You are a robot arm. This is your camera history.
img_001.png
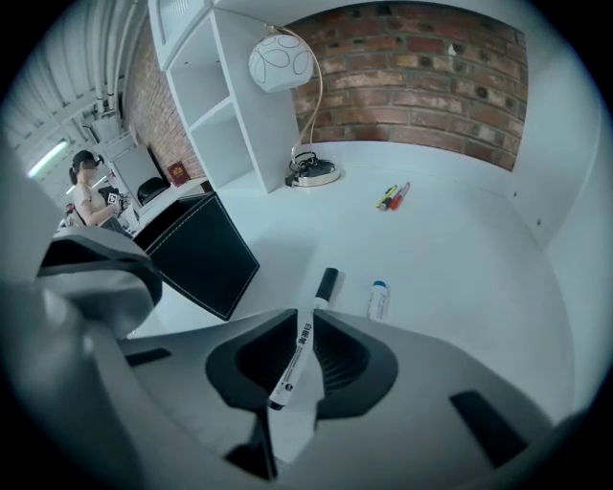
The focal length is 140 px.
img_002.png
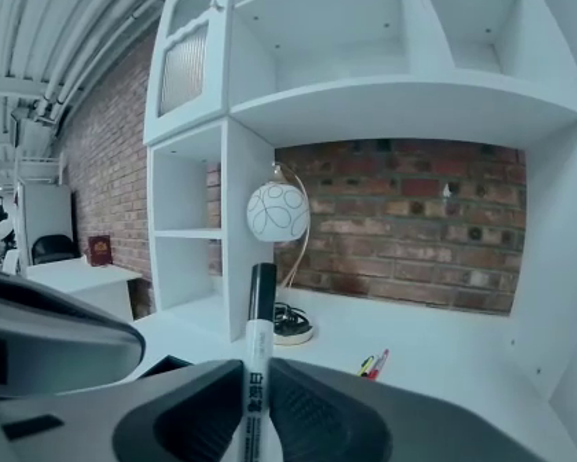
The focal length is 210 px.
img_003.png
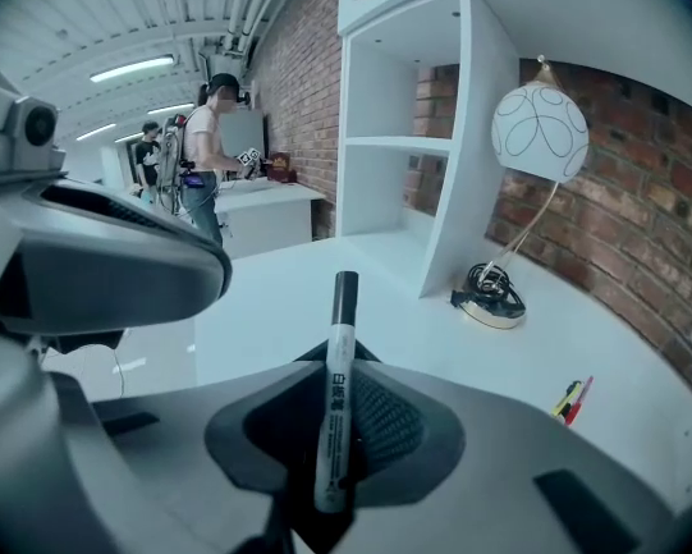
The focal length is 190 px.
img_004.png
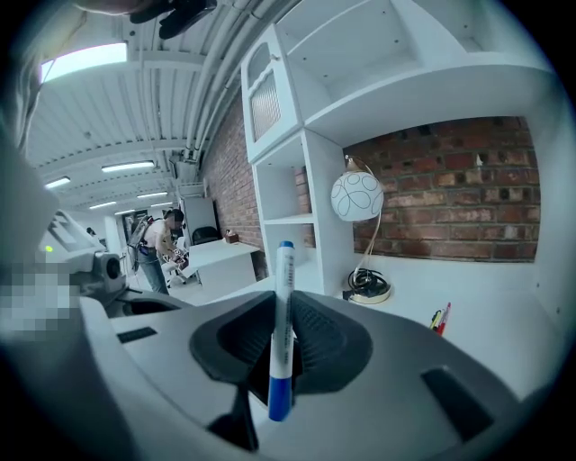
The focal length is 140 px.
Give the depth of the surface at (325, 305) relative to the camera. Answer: 0.079 m
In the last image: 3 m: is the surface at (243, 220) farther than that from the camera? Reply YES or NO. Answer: NO
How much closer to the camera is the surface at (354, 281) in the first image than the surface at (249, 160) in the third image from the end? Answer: 0.324 m
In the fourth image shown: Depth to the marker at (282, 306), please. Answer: 0.102 m
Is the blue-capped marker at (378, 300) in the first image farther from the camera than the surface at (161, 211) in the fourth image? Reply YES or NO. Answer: NO
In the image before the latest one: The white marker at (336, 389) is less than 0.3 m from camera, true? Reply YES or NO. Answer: YES
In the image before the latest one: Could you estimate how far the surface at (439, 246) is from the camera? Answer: 0.281 m
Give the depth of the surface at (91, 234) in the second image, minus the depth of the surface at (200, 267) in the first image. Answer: 1.288 m
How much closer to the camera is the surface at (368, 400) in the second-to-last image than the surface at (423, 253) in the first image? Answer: 0.074 m
